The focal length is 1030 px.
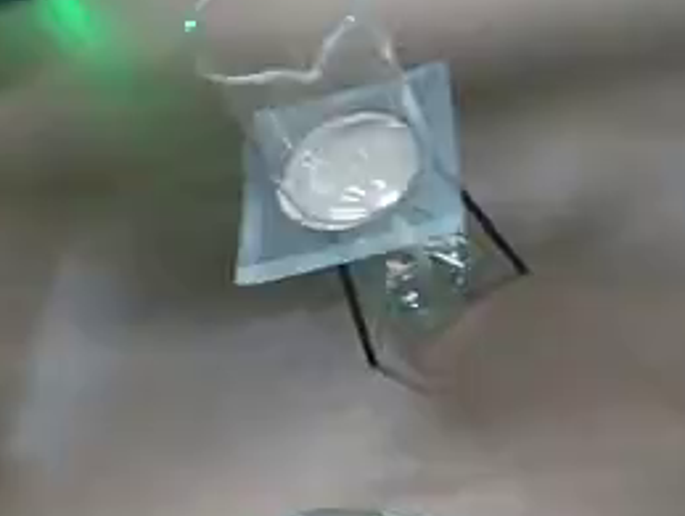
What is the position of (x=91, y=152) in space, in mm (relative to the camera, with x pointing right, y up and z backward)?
(-207, 88, -870)

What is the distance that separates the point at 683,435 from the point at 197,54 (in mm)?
540

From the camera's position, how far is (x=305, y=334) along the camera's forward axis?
2.227 feet

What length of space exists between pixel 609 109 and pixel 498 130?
78 mm

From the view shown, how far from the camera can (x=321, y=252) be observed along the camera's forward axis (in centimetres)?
53.9

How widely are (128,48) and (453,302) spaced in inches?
17.66

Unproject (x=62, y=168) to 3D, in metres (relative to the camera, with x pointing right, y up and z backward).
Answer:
(-0.232, 0.075, -0.873)

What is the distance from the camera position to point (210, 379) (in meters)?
0.69

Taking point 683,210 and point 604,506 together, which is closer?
point 604,506

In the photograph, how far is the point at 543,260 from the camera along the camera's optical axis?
642 millimetres

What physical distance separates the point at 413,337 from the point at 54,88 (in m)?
0.47

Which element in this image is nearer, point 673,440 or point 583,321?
point 673,440

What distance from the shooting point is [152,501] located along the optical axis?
650 millimetres

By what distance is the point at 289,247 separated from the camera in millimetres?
549

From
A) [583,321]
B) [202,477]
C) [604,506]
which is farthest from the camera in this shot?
[202,477]

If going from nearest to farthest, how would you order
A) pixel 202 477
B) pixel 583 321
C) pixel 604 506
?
pixel 604 506, pixel 583 321, pixel 202 477

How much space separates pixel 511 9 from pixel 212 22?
0.900ft

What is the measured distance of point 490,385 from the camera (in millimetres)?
606

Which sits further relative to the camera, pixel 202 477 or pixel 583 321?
pixel 202 477

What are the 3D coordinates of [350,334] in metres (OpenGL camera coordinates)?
(0.006, -0.050, -0.665)

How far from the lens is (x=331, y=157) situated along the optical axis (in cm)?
56.9

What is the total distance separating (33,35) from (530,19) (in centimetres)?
49.9

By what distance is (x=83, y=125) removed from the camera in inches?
35.26
